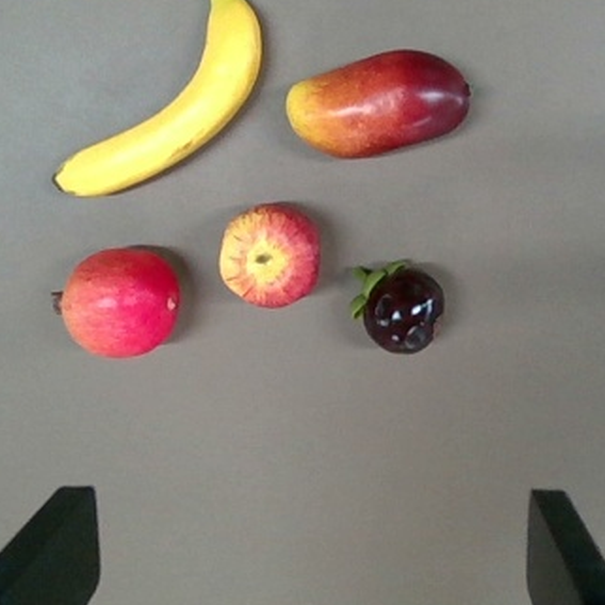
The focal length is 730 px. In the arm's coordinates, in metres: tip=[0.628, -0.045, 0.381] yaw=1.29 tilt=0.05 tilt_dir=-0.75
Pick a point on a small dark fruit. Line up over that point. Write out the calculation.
Small dark fruit: at (400, 300)
Spot straight below the gripper: (356, 266)
Error right in the image ≈ 0.031 m
Error up in the image ≈ -0.017 m
Image right, in the arm's axes = (cos(yaw), sin(yaw)) = (cos(1.29), sin(1.29)) = (0.277, 0.961)
Image up, in the arm's axes = (-sin(yaw), cos(yaw)) = (-0.961, 0.277)
Move = error right × image right + error up × image up = 0.031 × (0.277, 0.961) + (-0.017) × (-0.961, 0.277) = (0.025, 0.025) m
Target = tip + move = (0.628, -0.045) + (0.025, 0.025) = (0.653, -0.020) m
Length of the move = √(0.025² + 0.025²) = 0.035 m
Lined up to begin with (within 0.02 m)? 0.035 ≥ 0.02, so no
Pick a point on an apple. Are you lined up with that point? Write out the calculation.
Apple: at (270, 242)
Spot straight below the gripper: (356, 266)
Error right in the image ≈ -0.055 m
Error up in the image ≈ 0.027 m
Image right, in the arm's axes = (cos(yaw), sin(yaw)) = (cos(1.29), sin(1.29)) = (0.277, 0.961)
Image up, in the arm's axes = (-sin(yaw), cos(yaw)) = (-0.961, 0.277)
Move = error right × image right + error up × image up = -0.055 × (0.277, 0.961) + 0.027 × (-0.961, 0.277) = (-0.041, -0.045) m
Target = tip + move = (0.628, -0.045) + (-0.041, -0.045) = (0.587, -0.090) m
Length of the move = √((-0.041)² + (-0.045)²) = 0.061 m
Lined up (within 0.02 m)? 0.061 ≥ 0.02, so no
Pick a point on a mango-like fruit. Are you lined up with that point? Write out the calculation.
Mango-like fruit: at (383, 102)
Spot straight below the gripper: (356, 266)
Error right in the image ≈ 0.022 m
Error up in the image ≈ 0.116 m
Image right, in the arm's axes = (cos(yaw), sin(yaw)) = (cos(1.29), sin(1.29)) = (0.277, 0.961)
Image up, in the arm's axes = (-sin(yaw), cos(yaw)) = (-0.961, 0.277)
Move = error right × image right + error up × image up = 0.022 × (0.277, 0.961) + 0.116 × (-0.961, 0.277) = (-0.105, 0.053) m
Target = tip + move = (0.628, -0.045) + (-0.105, 0.053) = (0.523, 0.008) m
Length of the move = √((-0.105)² + 0.053²) = 0.118 m
Lined up (within 0.02 m)? 0.118 ≥ 0.02, so no
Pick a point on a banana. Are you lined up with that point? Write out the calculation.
Banana: at (146, 149)
Spot straight below the gripper: (356, 266)
Error right in the image ≈ -0.140 m
Error up in the image ≈ 0.090 m
Image right, in the arm's axes = (cos(yaw), sin(yaw)) = (cos(1.29), sin(1.29)) = (0.277, 0.961)
Image up, in the arm's axes = (-sin(yaw), cos(yaw)) = (-0.961, 0.277)
Move = error right × image right + error up × image up = -0.140 × (0.277, 0.961) + 0.090 × (-0.961, 0.277) = (-0.125, -0.110) m
Target = tip + move = (0.628, -0.045) + (-0.125, -0.110) = (0.503, -0.155) m
Length of the move = √((-0.125)² + (-0.110)²) = 0.167 m
Lined up (within 0.02 m)? 0.167 ≥ 0.02, so no
